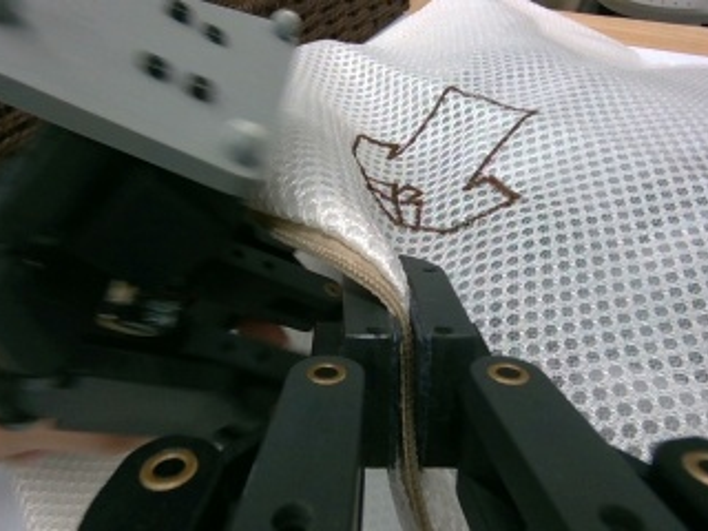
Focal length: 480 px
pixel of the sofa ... no sofa in view
